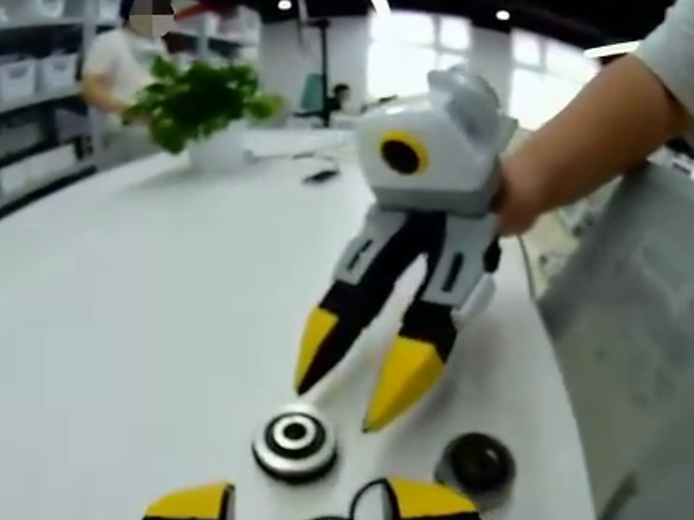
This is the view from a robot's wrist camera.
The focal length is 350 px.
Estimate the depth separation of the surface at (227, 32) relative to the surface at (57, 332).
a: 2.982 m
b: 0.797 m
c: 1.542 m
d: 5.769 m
a

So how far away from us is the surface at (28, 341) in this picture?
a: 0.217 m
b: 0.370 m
a

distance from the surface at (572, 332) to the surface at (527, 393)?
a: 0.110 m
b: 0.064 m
a

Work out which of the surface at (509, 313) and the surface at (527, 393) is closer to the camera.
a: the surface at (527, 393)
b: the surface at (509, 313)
a

